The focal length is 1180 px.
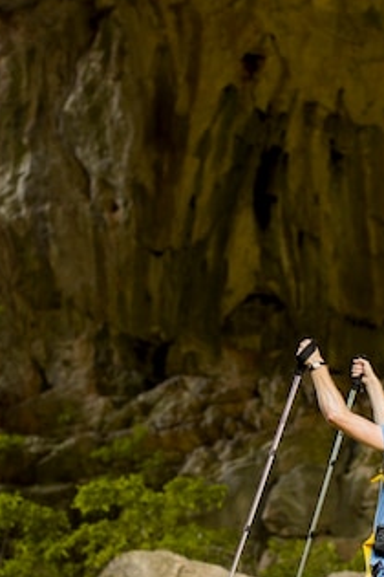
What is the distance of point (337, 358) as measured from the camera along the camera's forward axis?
17155 millimetres

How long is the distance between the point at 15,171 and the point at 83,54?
6.94ft

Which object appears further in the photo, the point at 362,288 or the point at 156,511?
the point at 362,288

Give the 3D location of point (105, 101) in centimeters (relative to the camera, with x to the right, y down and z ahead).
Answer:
(-124, -265, 1719)

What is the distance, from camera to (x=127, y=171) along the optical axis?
1709 cm

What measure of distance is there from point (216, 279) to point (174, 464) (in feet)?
10.2

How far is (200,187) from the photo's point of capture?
56.0ft

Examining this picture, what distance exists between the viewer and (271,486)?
47.9 ft

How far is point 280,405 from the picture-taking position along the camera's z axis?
653 inches

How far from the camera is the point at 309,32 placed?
51.5 ft

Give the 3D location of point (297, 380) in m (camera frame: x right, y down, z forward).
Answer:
(0.47, 0.40, 5.21)

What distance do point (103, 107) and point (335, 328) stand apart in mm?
4623

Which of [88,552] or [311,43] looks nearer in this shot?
[88,552]

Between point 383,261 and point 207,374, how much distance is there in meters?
3.06

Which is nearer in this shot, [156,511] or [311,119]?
[156,511]

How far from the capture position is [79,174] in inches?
704

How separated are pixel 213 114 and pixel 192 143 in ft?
1.67

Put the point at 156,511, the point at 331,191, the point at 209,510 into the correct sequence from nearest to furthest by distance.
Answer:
1. the point at 156,511
2. the point at 209,510
3. the point at 331,191

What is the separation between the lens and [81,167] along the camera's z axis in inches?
704

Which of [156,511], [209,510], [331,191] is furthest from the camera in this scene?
[331,191]

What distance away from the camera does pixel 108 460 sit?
15525mm

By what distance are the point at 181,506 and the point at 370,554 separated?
6.64m

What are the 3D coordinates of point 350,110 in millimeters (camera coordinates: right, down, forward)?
(2155, -2406, 16230)
